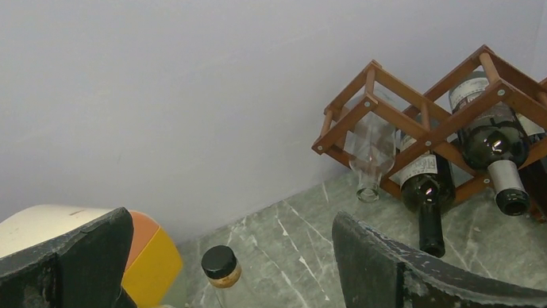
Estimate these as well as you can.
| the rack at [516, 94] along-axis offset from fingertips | 262 millimeters |
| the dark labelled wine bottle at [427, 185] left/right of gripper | right |
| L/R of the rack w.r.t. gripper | right |
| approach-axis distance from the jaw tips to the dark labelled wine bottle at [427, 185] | 222 millimeters |
